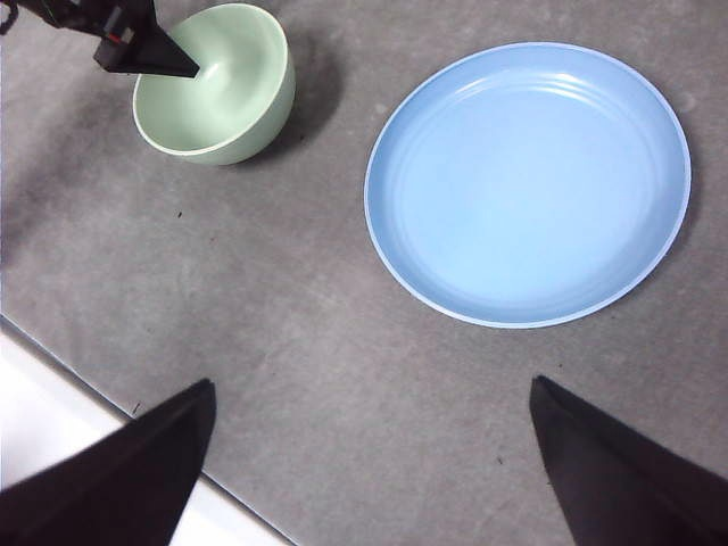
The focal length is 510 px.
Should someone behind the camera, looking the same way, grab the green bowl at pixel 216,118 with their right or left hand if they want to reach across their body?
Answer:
right
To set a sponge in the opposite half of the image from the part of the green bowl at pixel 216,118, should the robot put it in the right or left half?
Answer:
right
